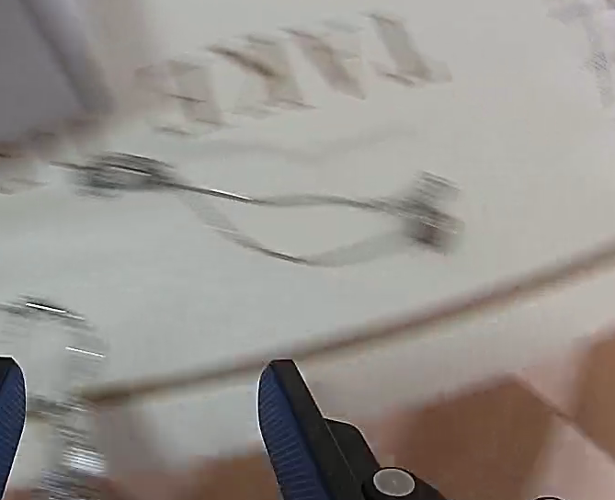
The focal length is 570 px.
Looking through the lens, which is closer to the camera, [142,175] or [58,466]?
[58,466]

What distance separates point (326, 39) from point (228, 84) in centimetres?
3.8

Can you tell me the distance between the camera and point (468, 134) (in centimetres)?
18.0

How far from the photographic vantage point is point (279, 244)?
0.166m

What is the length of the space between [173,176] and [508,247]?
107 millimetres

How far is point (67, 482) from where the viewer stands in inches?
5.63

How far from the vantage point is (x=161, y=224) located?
0.165m

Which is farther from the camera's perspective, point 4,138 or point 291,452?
point 4,138

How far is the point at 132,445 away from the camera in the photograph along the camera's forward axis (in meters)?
0.148

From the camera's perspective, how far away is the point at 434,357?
0.528 ft

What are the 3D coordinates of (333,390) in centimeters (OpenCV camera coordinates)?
(0.8, 3.9, 15.7)

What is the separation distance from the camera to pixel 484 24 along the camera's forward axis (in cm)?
19.4

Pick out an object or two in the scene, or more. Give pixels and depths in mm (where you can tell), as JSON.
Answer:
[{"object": "small charm bracelet", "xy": [67, 392]}, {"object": "checked tablecloth", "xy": [480, 448], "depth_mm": 155}, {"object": "thin necklace", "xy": [273, 208]}]

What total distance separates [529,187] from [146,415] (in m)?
0.138

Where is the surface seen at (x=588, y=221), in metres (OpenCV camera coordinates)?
(0.097, -0.008, 0.176)

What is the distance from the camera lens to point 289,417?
0.093 m

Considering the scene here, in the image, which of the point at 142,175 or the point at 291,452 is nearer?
the point at 291,452
